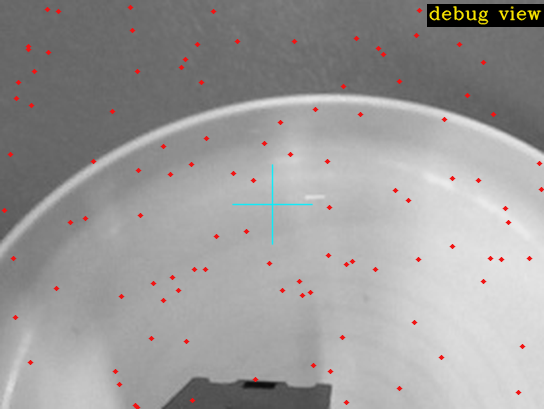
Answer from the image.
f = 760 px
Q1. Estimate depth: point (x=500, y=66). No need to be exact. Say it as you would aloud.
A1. One hundred eighty-two millimetres.

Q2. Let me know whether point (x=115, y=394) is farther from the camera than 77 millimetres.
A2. Yes.

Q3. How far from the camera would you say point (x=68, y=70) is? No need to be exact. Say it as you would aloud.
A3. One hundred seventy-eight millimetres.

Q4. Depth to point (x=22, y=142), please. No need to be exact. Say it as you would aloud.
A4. One hundred seventy-nine millimetres.

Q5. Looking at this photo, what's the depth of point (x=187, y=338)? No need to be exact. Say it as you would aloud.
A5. One hundred seventy-seven millimetres.

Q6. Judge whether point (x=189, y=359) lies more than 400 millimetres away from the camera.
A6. No.

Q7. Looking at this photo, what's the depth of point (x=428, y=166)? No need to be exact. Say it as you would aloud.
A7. One hundred seventy-two millimetres.

